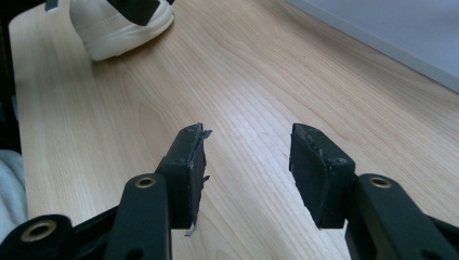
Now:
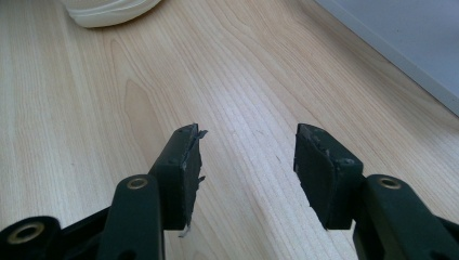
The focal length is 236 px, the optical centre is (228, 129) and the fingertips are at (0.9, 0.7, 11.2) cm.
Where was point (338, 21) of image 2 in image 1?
[324, 23]
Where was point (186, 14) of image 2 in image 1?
[186, 40]
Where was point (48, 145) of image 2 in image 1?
[76, 171]
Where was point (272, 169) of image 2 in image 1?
[280, 166]
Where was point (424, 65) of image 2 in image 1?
[413, 50]
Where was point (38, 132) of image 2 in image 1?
[67, 161]
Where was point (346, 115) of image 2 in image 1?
[345, 106]
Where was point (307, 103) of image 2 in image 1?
[306, 101]
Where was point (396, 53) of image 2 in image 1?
[384, 43]
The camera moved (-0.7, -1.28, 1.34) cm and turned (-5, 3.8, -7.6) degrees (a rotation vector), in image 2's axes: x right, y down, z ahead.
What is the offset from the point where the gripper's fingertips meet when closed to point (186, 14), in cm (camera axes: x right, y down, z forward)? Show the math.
Same point in image 1: (186, 40)
Lens distortion: small
Corrected for the turn = (186, 40) rotated by (5, -3.8, 7.6) degrees = (182, 8)
Parallax in y = 8 − 14 = -6 px, too small to triangulate
Estimated depth ≈ 25.4 cm
Right of the camera = (x − centre x) × depth / focal length = (186 − 228) × 25.4 / 236 = -4.5 cm
Down from the camera = (y − centre y) × depth / focal length = (14 − 129) × 25.4 / 236 = -12.4 cm
Offset = (right, down, depth) − fingertips = (-4.5, -12.4, 25.4) − (0.9, 0.7, 11.2) = (-5.4, -13.1, 14.2) cm
Between the fingers? no
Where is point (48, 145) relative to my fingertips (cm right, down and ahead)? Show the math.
Same point in image 1: (76, 171)
Lens distortion: small
Corrected for the turn = (76, 171) rotated by (5, -3.8, 7.6) degrees = (51, 129)
Parallax in y = 129 − 145 = -16 px
Pixels from centre = 129 − 129 = 0 px
Depth = (focal length × move down − pixels from centre × move ahead) / parallax = (236 × (-1.28) − 0 × 1.34) / (-16) = (-302.08 − 0) / (-16) = -302.08 / (-16) = 18.9 cm
Right of the camera ≈ -14.6 cm
Down from the camera ≈ 1.3 cm
Offset = (right, down, depth) − fingertips = (-14.6, 1.3, 18.9) − (0.9, 0.7, 11.2) = (-15.5, 0.6, 7.7) cm
Between the fingers? no
